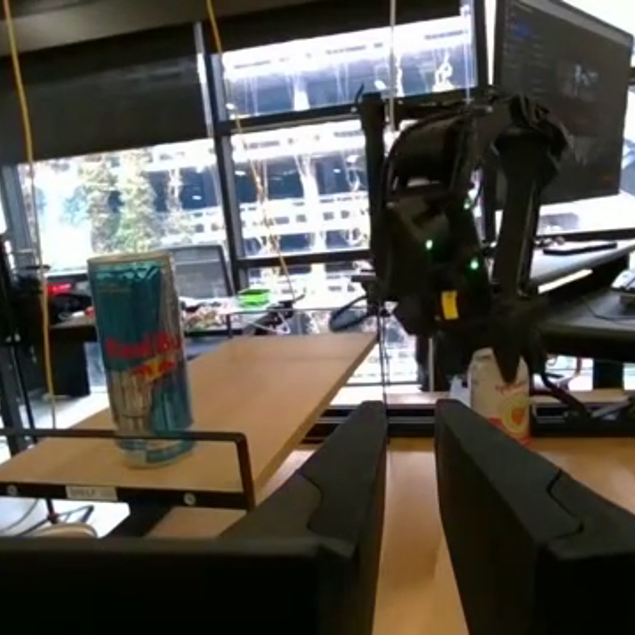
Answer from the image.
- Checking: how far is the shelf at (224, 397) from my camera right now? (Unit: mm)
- I'd estimate 494 mm.
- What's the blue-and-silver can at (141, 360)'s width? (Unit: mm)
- 49 mm or so.
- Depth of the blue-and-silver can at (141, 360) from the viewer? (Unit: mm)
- About 353 mm from the camera.
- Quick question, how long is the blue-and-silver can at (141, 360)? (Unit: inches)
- Approximately 5.3 in.
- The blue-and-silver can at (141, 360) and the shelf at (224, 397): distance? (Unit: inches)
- Straight line: 5.8 in.
